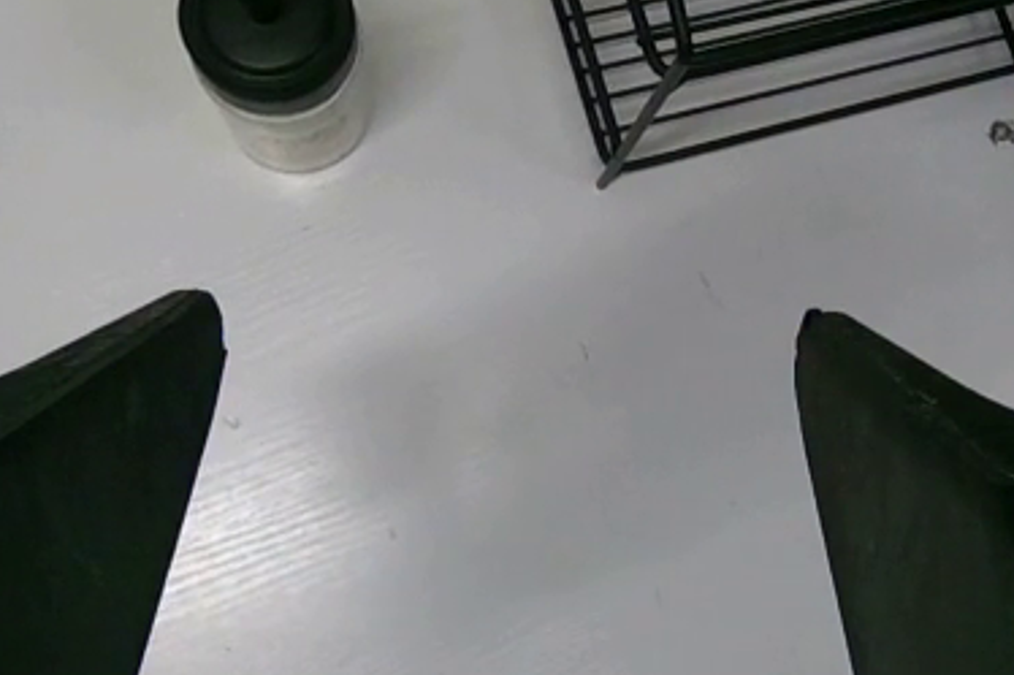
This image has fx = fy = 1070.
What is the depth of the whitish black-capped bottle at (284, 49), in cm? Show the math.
Real size ≈ 6.0 cm
Edges: (204, 90), (357, 14)
Size in the image = √((357 - 204)² + (90 - 14)²) = 171 px
Distance from the camera = focal length × real size / size in the image = 1070 × 6.0 / 171 = 37.5 cm
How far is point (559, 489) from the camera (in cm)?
45.8
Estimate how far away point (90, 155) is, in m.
0.465
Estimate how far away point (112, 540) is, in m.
0.116
